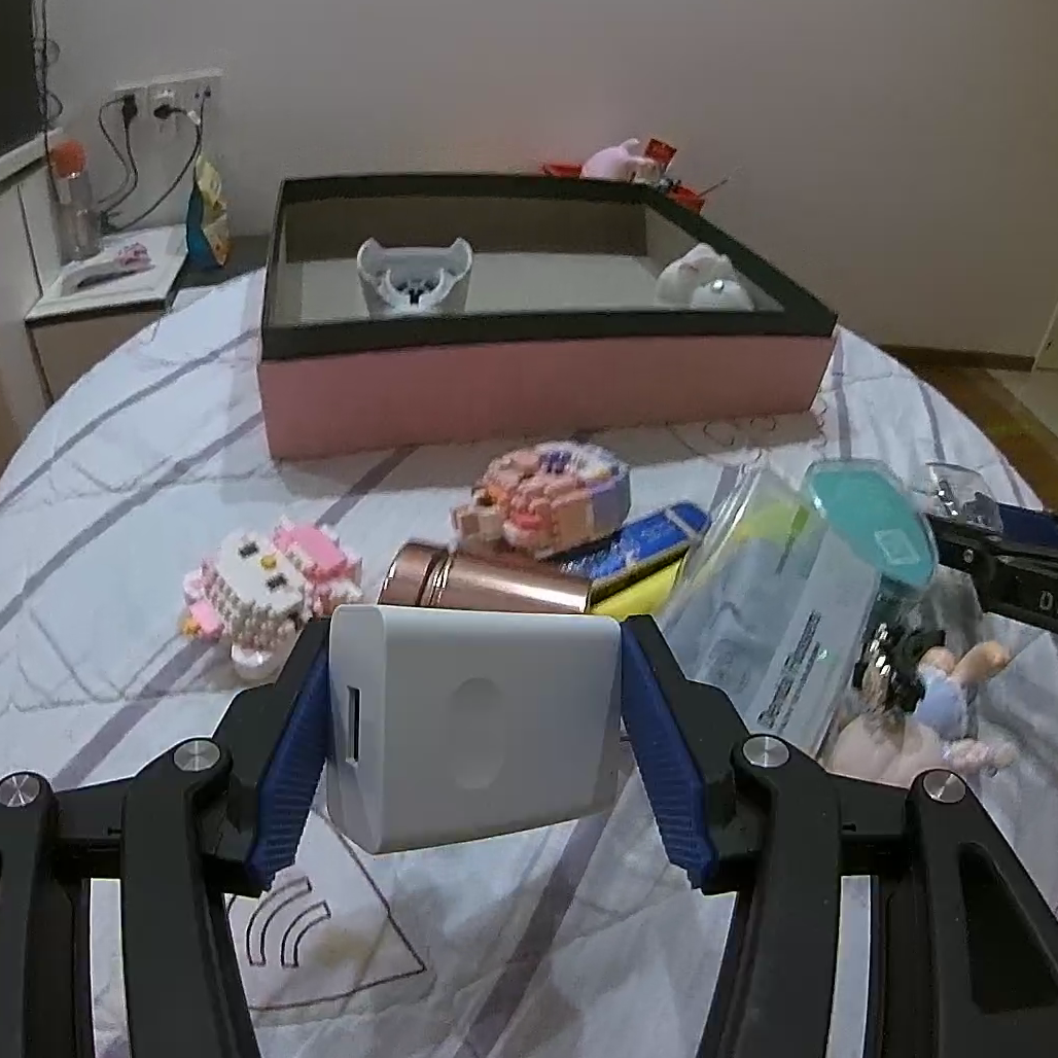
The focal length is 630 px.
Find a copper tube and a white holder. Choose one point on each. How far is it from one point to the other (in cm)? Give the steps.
Copper tube: at (489, 583), depth ≈ 15.8 cm
White holder: at (411, 279), depth ≈ 28.8 cm
Gap across the image ≈ 12.2 cm
Depth gap = 28.8 − 15.8 = 13.0 cm
Distance = √(gap across the image² + depth gap²) = √(12.2² + 13.0²) = 17.8 cm
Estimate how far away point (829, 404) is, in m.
0.32
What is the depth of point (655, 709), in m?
0.09
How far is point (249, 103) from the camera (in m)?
1.13
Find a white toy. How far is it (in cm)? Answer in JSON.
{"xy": [706, 284], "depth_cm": 32.1}
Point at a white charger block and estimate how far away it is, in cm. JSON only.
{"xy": [474, 721], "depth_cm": 9.3}
